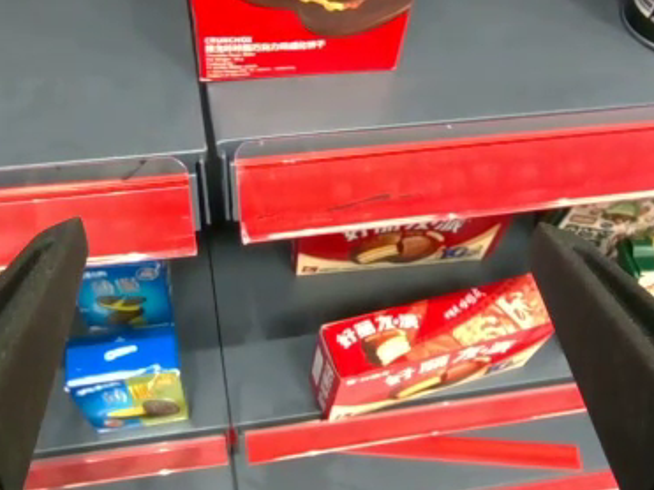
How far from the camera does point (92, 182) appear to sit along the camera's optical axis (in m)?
0.240

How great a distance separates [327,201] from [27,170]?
13.0cm

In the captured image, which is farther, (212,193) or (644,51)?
(644,51)

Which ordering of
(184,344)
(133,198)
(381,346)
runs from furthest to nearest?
(184,344)
(381,346)
(133,198)

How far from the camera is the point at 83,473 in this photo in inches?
21.77

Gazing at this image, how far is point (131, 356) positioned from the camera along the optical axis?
1.584ft

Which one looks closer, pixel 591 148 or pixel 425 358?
pixel 591 148

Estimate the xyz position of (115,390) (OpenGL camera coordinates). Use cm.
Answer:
(-18.7, -12.9, -49.0)

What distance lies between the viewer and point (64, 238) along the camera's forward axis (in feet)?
0.347

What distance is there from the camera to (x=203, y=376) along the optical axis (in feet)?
1.994

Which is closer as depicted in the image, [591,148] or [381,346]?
[591,148]

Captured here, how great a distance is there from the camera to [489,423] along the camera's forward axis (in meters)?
0.629

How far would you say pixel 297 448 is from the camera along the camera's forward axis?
1.961 feet

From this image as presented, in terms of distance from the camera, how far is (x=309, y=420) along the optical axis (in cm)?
59.5

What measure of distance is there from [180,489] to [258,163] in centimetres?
58.2

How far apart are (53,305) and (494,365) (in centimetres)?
56.6

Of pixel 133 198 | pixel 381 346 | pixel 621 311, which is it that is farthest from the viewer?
pixel 381 346

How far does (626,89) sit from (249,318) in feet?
1.498

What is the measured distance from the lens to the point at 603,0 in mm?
329

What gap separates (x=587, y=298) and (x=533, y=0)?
0.267 metres

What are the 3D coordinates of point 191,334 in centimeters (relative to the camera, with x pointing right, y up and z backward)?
(-15.3, -10.0, -63.3)

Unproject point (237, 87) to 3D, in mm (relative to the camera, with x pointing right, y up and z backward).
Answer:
(-42, 73, -266)

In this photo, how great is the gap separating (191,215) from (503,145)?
144 millimetres
